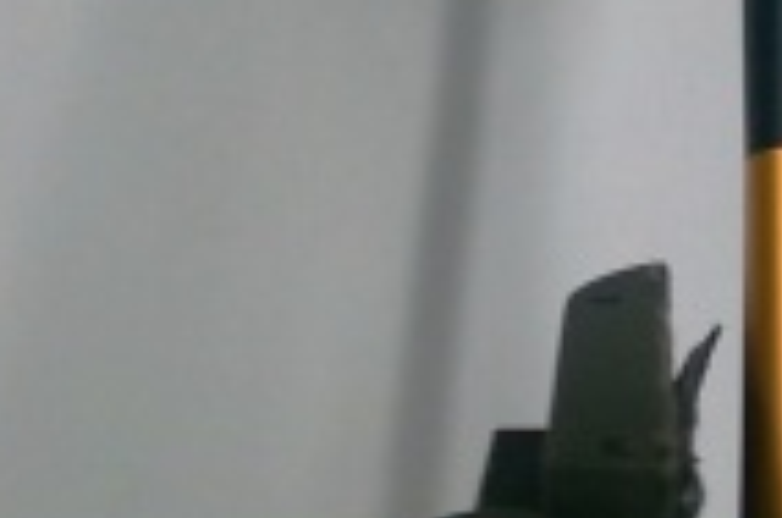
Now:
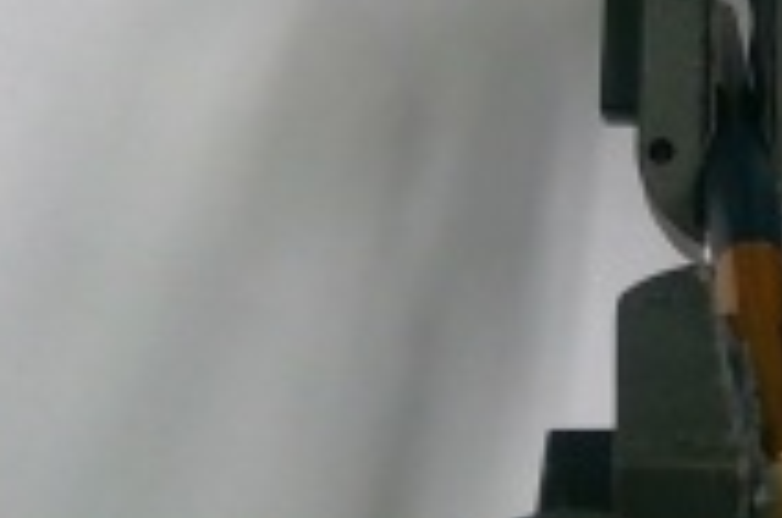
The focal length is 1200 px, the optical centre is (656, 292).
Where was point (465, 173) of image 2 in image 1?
out of view
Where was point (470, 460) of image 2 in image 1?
[506, 102]
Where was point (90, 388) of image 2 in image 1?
[87, 38]
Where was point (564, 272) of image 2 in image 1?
out of view
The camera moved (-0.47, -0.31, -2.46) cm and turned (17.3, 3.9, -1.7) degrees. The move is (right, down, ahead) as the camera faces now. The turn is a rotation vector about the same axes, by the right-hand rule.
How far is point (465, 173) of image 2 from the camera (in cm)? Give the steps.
Match in image 1: out of view, so can't triangulate
Estimated depth ≈ 28.2 cm
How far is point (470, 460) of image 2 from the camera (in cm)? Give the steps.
Match in image 1: (506, 102)
Lens distortion: small
Without the rotation = (506, 102) rotated by (-17.3, -3.9, 1.7) degrees = (422, 461)
Shift in x = 422 - 470 = -48 px
Pixels from centre = 422 - 656 = -234 px
Depth = (focal length · move right - pixels from centre · move ahead) / shift = (1200 · (-0.47) - (-234) · (-2.46)) / (-48) = (-564 - 575.64) / (-48) = -1139.64 / (-48) = 23.7 cm
